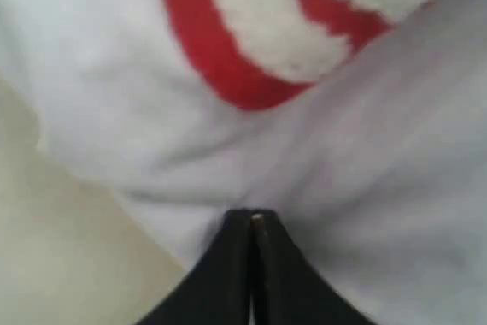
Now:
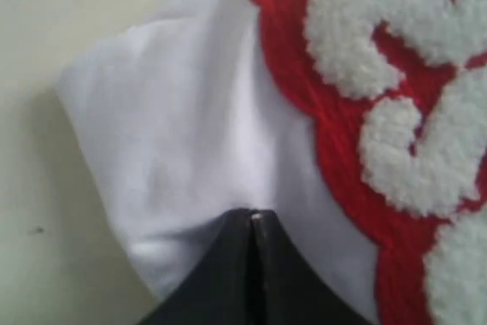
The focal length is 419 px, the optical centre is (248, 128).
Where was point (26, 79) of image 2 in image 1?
out of view
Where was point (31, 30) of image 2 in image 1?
out of view
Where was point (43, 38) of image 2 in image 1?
out of view
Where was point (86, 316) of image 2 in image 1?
[24, 148]
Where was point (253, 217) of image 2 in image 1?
on the gripper
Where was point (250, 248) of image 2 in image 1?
on the gripper
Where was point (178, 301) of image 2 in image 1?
on the gripper
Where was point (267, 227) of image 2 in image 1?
on the gripper
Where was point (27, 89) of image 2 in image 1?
out of view
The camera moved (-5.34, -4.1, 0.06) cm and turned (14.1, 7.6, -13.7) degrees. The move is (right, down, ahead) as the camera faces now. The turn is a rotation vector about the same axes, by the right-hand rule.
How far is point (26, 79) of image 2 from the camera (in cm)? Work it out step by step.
Same point in image 1: out of view, so can't triangulate
Estimated depth: about 15.7 cm
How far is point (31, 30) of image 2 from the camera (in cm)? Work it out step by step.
Same point in image 1: out of view, so can't triangulate
Estimated depth: about 16.0 cm
